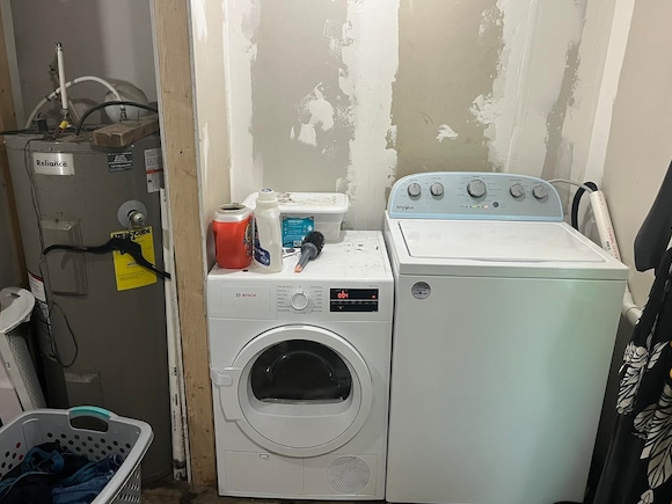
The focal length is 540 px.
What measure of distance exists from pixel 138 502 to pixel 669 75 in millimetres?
2031

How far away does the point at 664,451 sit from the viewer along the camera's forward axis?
108 cm

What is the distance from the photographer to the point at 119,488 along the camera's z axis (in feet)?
4.50

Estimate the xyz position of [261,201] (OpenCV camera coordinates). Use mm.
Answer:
(-234, -160, 1687)

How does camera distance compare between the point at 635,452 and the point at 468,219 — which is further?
the point at 468,219

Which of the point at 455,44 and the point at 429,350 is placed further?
the point at 455,44

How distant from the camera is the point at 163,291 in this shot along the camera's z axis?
71.1 inches

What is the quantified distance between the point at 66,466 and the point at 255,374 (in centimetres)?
63

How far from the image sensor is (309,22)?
6.56 ft

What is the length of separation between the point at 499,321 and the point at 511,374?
189 mm

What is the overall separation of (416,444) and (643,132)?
1271 mm

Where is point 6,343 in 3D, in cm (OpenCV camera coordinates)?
(-104, 29, 169)

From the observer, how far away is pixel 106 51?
78.3 inches

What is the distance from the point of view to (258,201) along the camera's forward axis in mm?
1693

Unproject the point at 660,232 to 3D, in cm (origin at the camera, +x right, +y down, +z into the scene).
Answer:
(70, -4, 118)

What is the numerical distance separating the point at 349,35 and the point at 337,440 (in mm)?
1448

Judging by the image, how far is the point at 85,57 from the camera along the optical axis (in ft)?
6.56

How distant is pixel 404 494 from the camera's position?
73.0 inches

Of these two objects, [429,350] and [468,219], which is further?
[468,219]

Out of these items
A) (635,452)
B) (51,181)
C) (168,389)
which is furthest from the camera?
(168,389)

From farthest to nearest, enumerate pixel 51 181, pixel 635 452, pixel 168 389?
pixel 168 389
pixel 51 181
pixel 635 452

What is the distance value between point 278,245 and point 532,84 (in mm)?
1171

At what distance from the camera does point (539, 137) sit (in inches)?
83.5
